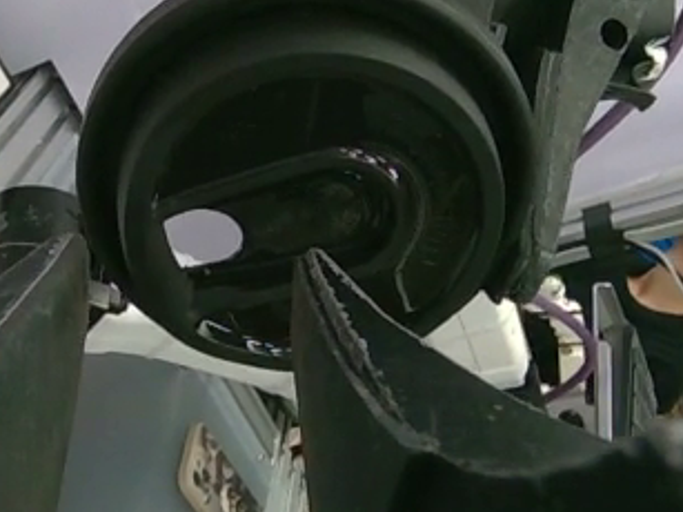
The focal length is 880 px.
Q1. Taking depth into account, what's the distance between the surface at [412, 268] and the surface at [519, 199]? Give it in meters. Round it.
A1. About 0.02m apart.

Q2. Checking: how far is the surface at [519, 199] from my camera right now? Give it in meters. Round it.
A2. Somewhere near 0.17m.

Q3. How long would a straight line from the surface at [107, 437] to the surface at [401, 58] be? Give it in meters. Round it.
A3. Close to 0.61m.

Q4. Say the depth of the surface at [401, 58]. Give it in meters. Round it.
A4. That's 0.14m.

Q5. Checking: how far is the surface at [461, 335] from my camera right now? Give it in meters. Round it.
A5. It's roughly 0.49m from the lens.

